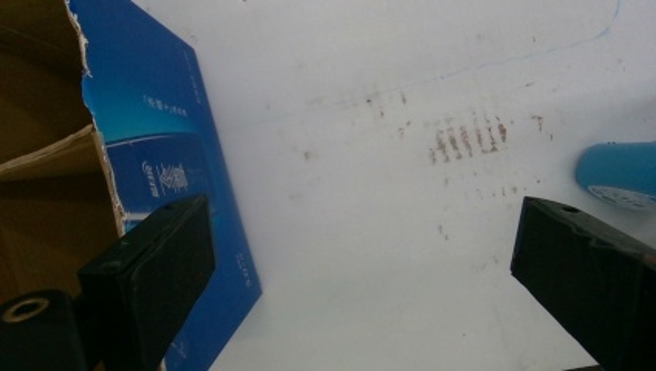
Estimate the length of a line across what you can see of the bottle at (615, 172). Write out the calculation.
Real size ≈ 5.2 cm
Edge pixels: (615, 142), (615, 204)
Apparent size = 204 − 142 = 62 px
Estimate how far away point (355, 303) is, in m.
0.329
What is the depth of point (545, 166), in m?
0.306
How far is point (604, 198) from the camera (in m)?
0.291
